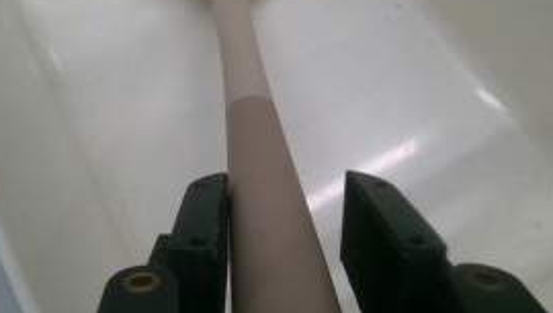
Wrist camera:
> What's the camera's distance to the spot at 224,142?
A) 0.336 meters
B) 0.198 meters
B)
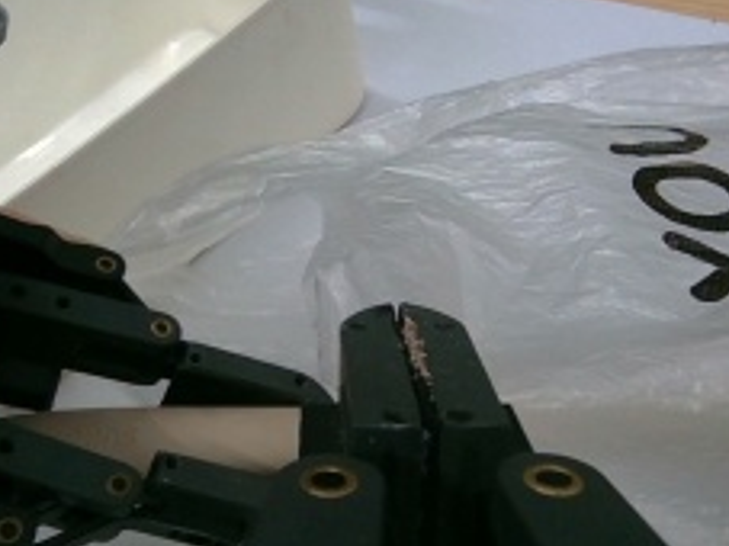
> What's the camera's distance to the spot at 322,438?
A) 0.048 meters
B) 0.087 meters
B)
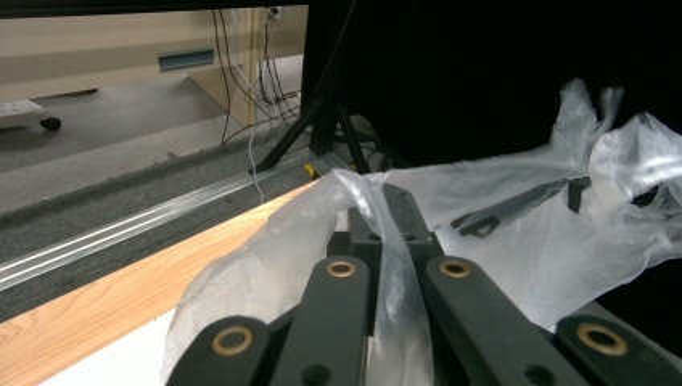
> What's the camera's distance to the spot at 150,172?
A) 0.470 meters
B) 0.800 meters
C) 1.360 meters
C)
